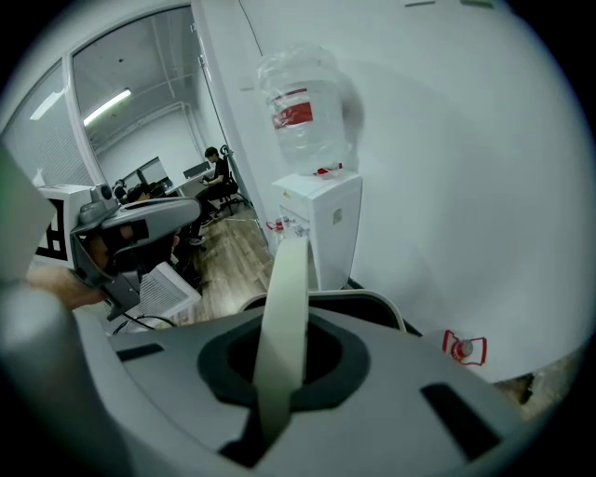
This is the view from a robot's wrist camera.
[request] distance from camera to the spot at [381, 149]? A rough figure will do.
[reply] 0.4 metres
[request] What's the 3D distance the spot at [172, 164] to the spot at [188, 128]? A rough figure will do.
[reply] 1.2 metres
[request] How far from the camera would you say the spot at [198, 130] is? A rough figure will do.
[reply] 3.1 metres
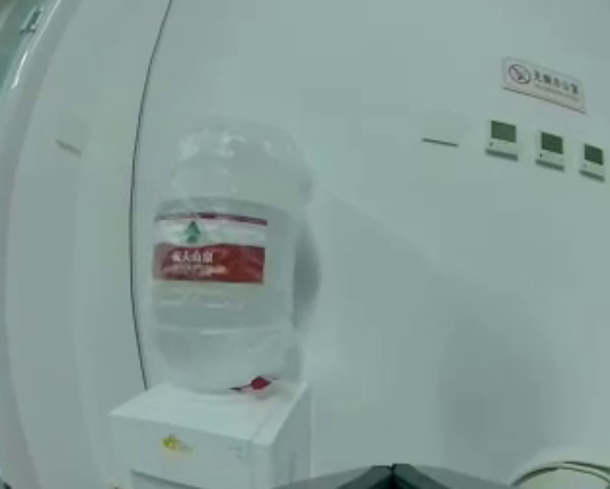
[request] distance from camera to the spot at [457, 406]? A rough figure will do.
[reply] 0.5 metres
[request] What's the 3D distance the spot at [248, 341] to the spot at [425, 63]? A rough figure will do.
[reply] 0.8 metres
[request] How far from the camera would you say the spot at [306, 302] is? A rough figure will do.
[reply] 0.7 metres
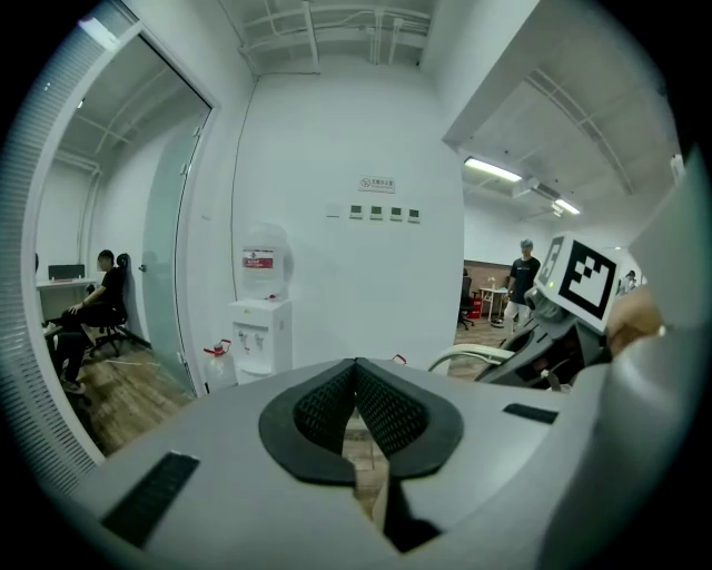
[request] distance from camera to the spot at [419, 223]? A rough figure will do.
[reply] 1.1 metres
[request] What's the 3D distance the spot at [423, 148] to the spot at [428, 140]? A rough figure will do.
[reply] 0.1 metres
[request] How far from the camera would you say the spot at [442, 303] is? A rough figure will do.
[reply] 1.1 metres
